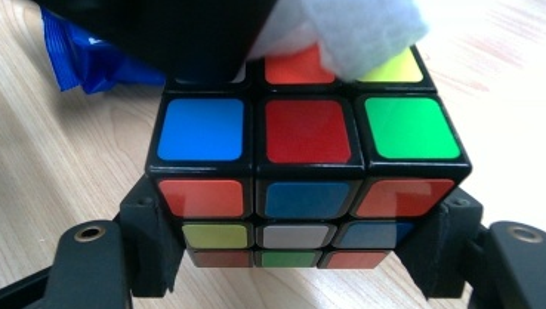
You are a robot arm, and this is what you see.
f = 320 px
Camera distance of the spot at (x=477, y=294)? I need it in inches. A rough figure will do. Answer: About 3 in.
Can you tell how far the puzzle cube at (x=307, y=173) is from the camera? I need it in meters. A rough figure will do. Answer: Looks like 0.06 m.
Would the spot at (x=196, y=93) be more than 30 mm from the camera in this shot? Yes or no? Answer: Yes
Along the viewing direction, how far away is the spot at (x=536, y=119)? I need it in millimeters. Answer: Its depth is about 235 mm.
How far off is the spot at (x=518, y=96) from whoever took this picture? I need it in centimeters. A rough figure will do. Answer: The camera is 25 cm from the spot at (x=518, y=96).
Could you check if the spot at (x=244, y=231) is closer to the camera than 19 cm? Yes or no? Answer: Yes
